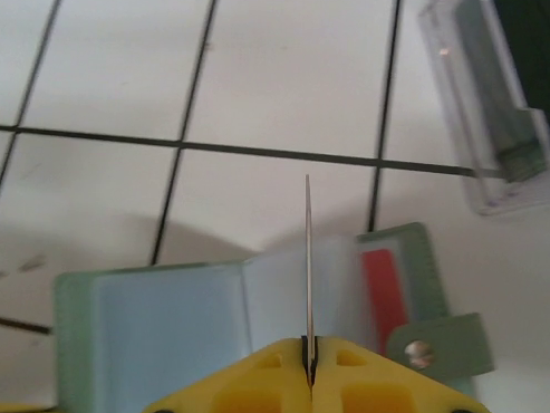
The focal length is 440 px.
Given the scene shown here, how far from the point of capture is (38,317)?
0.221 metres

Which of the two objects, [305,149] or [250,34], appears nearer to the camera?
[305,149]

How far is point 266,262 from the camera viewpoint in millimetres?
198

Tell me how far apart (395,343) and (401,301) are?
1.7 cm

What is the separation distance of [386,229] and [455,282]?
3.7 centimetres

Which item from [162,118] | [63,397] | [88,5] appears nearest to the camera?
[63,397]

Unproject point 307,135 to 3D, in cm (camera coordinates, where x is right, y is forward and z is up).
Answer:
(1.6, 21.2, 3.4)

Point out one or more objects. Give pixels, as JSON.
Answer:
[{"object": "holder", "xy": [156, 315]}, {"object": "clear rack", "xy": [470, 170]}]

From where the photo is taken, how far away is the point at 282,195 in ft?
0.680

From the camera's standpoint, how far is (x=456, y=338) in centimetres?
17.3

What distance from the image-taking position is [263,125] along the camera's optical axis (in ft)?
0.716

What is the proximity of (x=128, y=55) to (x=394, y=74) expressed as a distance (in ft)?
0.475

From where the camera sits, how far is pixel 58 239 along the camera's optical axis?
0.229 m

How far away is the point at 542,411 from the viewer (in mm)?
163

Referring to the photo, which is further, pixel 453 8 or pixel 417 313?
pixel 453 8

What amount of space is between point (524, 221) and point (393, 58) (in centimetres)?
9.7

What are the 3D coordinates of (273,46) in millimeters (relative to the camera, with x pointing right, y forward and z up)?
(0, 228, 83)

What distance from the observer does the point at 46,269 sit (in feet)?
0.743
